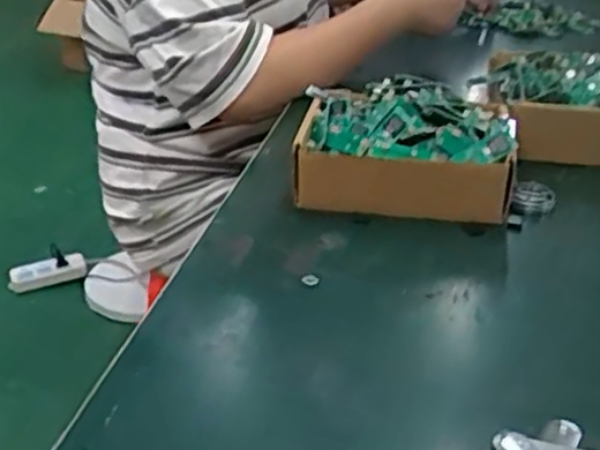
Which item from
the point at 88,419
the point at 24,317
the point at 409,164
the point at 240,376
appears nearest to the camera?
the point at 88,419

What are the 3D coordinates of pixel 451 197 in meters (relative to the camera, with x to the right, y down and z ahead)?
(0.113, -0.020, 0.586)

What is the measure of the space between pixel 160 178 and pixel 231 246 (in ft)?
1.336

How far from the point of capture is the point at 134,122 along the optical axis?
0.959 meters

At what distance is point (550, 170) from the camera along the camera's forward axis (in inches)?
27.12

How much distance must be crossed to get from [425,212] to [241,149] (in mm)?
388

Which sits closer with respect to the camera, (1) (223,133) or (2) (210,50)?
(2) (210,50)

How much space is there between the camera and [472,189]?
22.80 inches

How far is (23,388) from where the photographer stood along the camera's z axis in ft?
4.833

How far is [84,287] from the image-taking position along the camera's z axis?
1.716m

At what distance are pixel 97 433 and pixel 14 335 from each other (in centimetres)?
132.0

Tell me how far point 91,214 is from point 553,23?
127.9 cm

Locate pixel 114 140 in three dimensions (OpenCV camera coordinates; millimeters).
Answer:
(-228, -105, 980)

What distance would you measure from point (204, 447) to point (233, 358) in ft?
0.254

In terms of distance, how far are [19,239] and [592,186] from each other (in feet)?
5.162

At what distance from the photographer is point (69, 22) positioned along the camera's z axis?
266.9 centimetres

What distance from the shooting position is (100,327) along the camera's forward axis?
162.6 centimetres

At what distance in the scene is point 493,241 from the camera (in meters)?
0.581

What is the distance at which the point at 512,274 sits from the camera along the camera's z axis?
0.565 m

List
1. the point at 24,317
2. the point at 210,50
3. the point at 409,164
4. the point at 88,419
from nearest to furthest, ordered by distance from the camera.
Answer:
1. the point at 88,419
2. the point at 409,164
3. the point at 210,50
4. the point at 24,317

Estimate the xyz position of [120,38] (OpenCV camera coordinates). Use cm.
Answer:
(-20.3, -21.1, 90.1)

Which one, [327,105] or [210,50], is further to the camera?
[210,50]

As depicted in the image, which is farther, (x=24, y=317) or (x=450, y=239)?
(x=24, y=317)
